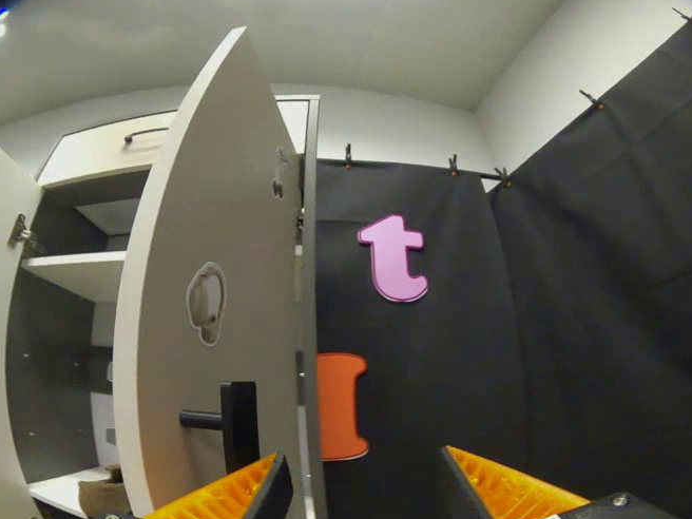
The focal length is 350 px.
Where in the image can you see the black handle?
(230,421)

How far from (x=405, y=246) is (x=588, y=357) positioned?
23.02 inches

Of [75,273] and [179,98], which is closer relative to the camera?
[75,273]

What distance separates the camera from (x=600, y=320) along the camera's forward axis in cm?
58.0

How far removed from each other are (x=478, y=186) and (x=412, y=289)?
48.8 centimetres

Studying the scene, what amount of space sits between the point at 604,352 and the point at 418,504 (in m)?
0.614

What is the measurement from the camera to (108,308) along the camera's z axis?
62.5 cm

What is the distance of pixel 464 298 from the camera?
0.862 metres

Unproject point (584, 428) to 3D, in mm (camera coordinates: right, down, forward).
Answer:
(548, 418, 526)

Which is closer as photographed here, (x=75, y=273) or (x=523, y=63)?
(x=75, y=273)

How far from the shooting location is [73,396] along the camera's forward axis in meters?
0.475

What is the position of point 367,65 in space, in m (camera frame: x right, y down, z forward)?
(0.118, -1.295, 1.666)

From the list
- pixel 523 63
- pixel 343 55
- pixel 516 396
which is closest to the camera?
pixel 516 396

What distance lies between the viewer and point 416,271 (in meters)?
0.905

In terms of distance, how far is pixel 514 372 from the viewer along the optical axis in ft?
2.473

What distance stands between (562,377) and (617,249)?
1.210 feet

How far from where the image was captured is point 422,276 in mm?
894

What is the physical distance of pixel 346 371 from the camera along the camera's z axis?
2.604 ft
